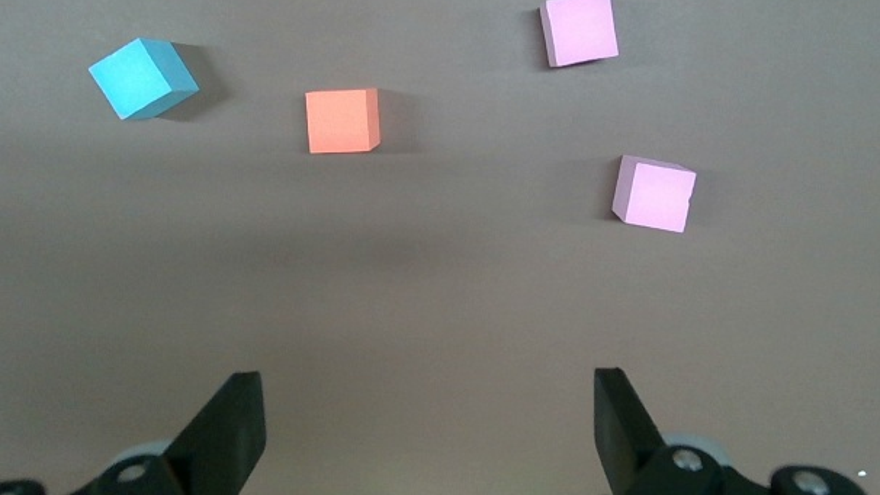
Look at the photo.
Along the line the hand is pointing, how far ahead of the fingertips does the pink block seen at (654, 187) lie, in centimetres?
approx. 38.5 cm
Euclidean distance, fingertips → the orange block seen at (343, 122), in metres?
approx. 0.411 m
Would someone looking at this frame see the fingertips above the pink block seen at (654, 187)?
no
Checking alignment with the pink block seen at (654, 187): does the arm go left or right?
right
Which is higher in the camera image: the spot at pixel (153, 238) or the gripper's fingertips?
the spot at pixel (153, 238)
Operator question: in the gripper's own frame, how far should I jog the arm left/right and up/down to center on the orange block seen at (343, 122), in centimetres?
10.7 cm left, 6.3 cm up
